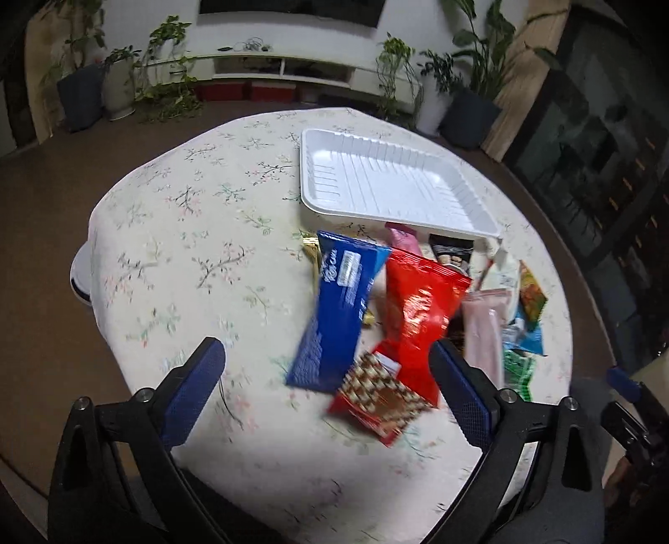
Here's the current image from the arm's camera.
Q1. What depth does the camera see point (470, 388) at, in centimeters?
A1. That's 7cm.

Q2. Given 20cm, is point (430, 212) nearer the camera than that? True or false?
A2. false

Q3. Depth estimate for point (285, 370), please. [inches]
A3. 8in or so.

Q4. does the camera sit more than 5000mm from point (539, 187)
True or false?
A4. false

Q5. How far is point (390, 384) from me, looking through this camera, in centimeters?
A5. It's 16cm away.

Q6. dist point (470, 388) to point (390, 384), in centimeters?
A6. Estimated: 10cm.

